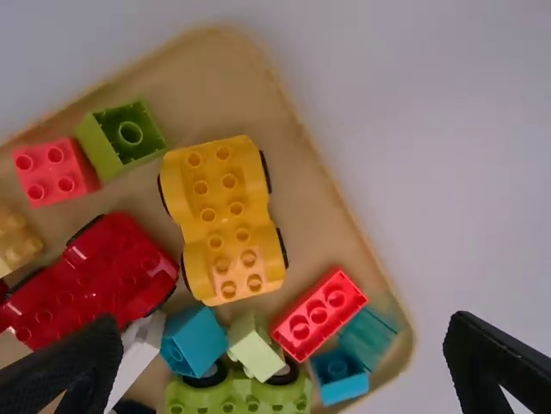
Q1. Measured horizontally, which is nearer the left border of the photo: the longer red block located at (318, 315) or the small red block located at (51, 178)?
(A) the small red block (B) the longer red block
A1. A

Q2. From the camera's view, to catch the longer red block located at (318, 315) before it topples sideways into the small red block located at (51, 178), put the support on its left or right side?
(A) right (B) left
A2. B

